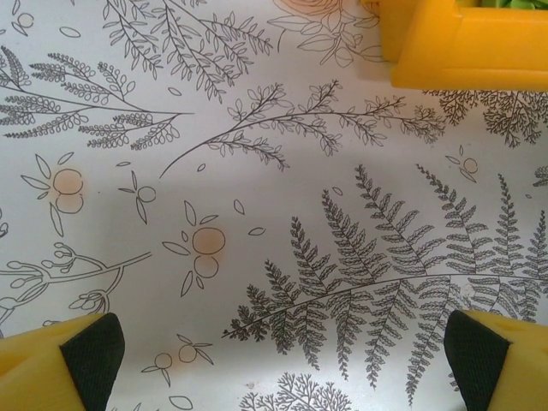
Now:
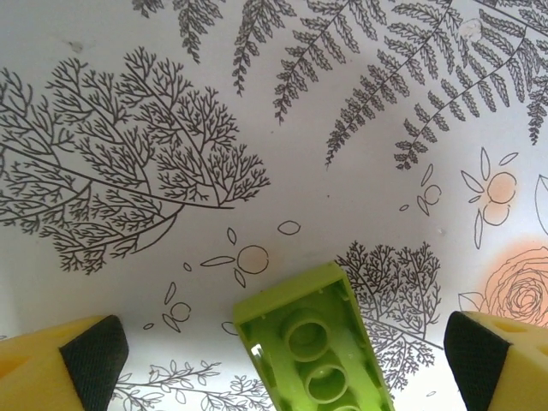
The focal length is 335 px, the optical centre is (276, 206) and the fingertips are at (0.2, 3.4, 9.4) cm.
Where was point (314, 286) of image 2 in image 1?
out of view
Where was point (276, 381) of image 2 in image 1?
out of view
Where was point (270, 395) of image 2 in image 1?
out of view
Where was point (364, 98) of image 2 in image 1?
[419, 354]
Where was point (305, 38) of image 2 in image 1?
[375, 332]
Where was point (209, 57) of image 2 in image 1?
[324, 364]
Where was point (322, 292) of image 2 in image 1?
out of view
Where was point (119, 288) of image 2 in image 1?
out of view
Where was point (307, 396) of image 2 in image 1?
out of view
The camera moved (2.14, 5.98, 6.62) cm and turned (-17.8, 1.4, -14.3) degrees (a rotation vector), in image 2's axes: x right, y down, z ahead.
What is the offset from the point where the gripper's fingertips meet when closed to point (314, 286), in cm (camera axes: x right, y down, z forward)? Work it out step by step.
Same point in image 1: out of view, so can't triangulate
Estimated depth ≈ 9.0 cm
Right of the camera = (x - centre x) × depth / focal length = (314 - 276) × 9.0 / 335 = 1.0 cm
Down from the camera = (y - centre y) × depth / focal length = (286 - 206) × 9.0 / 335 = 2.1 cm
From the fingertips = (right, down, depth) - fingertips = (1.0, 2.1, 9.0) - (0.2, 3.4, 9.4) = (0.8, -1.3, -0.4) cm
Would the fingertips close on that exact spot? maybe
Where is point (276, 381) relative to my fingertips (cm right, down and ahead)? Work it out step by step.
Same point in image 1: out of view, so can't triangulate
Estimated depth ≈ 9.6 cm
Right of the camera = (x - centre x) × depth / focal length = (276 - 276) × 9.6 / 335 = 0.0 cm
Down from the camera = (y - centre y) × depth / focal length = (381 - 206) × 9.6 / 335 = 5.0 cm
From the fingertips = (right, down, depth) - fingertips = (0.0, 5.0, 9.6) - (0.2, 3.4, 9.4) = (-0.2, 1.6, 0.2) cm
Would the fingertips close on that exact spot? maybe
